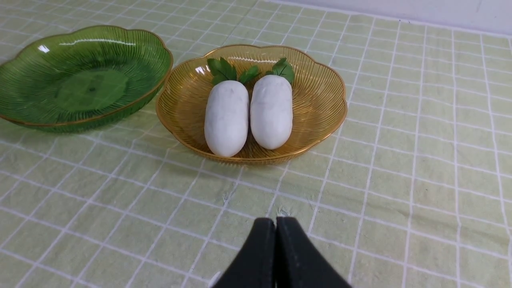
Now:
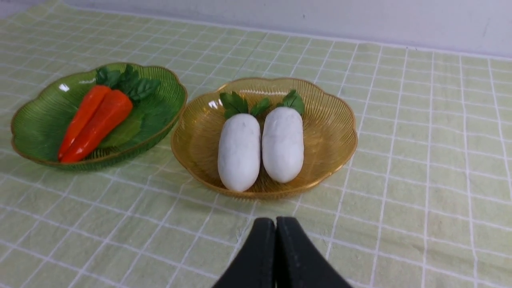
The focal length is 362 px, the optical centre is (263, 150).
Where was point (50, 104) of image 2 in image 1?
[29, 65]
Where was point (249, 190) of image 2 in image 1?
[236, 156]
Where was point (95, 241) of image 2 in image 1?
[77, 201]
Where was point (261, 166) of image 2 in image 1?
[249, 132]
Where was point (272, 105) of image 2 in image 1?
[261, 73]
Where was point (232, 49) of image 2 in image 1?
[221, 15]
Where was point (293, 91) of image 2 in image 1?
[283, 59]
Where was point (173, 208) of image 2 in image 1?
[158, 171]
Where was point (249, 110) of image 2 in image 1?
[237, 77]
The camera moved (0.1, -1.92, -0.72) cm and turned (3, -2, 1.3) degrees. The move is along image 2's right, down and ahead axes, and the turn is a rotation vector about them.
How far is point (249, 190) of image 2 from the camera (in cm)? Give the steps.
Same point in image 1: (236, 156)
Lens distortion: small
Corrected for the turn = (236, 156) rotated by (-3, 2, -1.3) degrees = (249, 175)
Parallax in y = 175 - 190 = -15 px
Pixels from centre = 175 - 150 = 25 px
Depth = (focal length * move down - pixels from centre * move ahead) / parallax = (362 * (-1.92) - 25 * (-0.72)) / (-15) = (-695.04 - (-18)) / (-15) = -677.04 / (-15) = 45.1 cm
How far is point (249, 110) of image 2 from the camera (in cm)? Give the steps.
Same point in image 1: (237, 77)
Lens distortion: small
Corrected for the turn = (237, 77) rotated by (-3, 2, -1.3) degrees = (248, 97)
Parallax in y = 97 - 110 = -13 px
Pixels from centre = 97 - 150 = -53 px
Depth = (focal length * move down - pixels from centre * move ahead) / parallax = (362 * (-1.92) - (-53) * (-0.72)) / (-13) = (-695.04 - 38.16) / (-13) = -733.2 / (-13) = 56.4 cm
